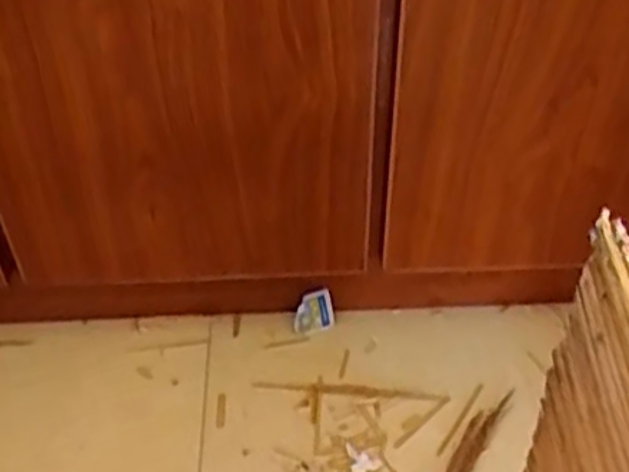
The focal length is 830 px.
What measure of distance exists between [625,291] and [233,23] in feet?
1.685

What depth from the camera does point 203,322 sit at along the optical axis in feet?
3.096

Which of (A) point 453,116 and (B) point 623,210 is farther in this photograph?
(B) point 623,210

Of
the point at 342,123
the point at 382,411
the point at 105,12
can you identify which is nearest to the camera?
the point at 105,12

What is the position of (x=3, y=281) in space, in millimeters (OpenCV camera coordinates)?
(-316, 46, 858)

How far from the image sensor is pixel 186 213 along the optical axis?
2.799 ft

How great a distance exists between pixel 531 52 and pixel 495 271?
267 millimetres

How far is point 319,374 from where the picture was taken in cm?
90.9

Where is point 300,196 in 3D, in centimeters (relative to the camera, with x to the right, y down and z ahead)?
(-1.4, -4.0, 85.5)

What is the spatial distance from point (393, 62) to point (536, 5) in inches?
5.25

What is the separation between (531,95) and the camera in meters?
0.766

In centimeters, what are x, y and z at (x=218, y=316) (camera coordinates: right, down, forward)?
(-10.9, 9.1, 94.8)

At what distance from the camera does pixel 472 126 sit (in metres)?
0.795

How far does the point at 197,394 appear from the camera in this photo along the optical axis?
2.904 ft

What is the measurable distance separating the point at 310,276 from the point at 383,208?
11.4cm

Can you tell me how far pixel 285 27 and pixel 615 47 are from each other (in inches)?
11.61

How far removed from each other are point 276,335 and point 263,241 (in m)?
0.127

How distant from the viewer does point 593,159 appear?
2.665 ft

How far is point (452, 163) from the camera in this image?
2.712 ft

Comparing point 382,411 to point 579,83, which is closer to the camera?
point 579,83

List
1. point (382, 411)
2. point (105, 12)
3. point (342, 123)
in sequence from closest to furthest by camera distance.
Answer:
point (105, 12) < point (342, 123) < point (382, 411)

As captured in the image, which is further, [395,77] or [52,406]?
[52,406]

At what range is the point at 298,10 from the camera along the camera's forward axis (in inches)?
28.64
